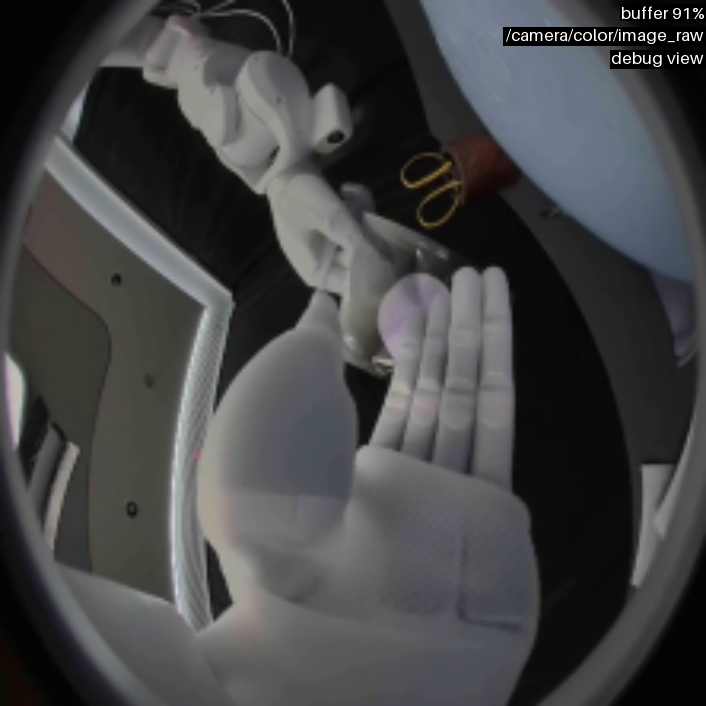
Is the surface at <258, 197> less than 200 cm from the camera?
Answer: yes
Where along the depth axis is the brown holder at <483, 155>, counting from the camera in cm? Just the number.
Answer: 20
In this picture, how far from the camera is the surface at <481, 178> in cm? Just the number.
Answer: 21
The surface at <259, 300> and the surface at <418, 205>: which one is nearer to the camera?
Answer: surface at <418, 205>
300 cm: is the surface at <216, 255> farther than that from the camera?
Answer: no
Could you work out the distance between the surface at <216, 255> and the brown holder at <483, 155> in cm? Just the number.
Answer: 167
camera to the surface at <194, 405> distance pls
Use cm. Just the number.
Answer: 114
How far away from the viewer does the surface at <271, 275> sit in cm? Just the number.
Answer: 128
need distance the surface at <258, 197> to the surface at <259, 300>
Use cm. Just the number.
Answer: 55
